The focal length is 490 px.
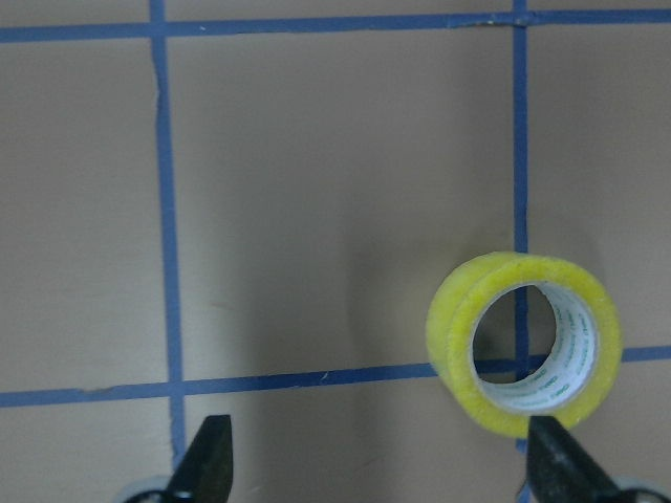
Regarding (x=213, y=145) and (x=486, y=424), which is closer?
(x=486, y=424)

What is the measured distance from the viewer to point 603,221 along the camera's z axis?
0.347 m

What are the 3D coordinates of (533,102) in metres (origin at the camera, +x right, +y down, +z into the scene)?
(0.136, -0.106, 0.339)

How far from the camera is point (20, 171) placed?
0.320 meters

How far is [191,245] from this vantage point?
0.330 m

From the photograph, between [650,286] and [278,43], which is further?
[650,286]

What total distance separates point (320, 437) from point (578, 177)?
25.9cm

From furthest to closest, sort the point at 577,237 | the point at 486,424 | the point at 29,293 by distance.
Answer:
1. the point at 577,237
2. the point at 29,293
3. the point at 486,424

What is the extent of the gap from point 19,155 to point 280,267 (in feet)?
0.613

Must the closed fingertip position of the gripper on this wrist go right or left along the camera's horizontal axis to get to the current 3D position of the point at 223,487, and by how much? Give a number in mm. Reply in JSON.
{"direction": "left", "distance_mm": 45}

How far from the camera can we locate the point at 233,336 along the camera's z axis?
1.100ft

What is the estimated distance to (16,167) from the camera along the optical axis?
0.320 metres

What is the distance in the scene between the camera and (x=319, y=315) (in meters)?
0.338

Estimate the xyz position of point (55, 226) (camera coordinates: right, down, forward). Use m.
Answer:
(-0.189, -0.018, 0.324)

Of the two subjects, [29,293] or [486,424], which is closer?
[486,424]

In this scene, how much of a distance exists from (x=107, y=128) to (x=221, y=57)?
0.293ft

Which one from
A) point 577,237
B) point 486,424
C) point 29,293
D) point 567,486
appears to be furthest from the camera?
point 577,237

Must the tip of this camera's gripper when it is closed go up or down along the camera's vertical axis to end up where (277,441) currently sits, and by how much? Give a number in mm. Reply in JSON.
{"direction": "down", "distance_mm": 75}

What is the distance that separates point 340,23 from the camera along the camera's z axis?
1.076 feet

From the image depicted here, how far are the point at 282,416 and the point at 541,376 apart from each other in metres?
0.184

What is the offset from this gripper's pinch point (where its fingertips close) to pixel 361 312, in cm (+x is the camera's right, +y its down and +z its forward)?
(0.4, -1.6, 18.0)

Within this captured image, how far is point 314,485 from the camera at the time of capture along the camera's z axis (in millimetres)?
344

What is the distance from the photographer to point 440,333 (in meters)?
0.310

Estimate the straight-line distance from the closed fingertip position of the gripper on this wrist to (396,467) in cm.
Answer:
21.2

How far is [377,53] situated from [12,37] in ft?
0.790

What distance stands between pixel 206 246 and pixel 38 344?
130mm

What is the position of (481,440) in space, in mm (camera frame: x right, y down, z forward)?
(104, 136, 352)
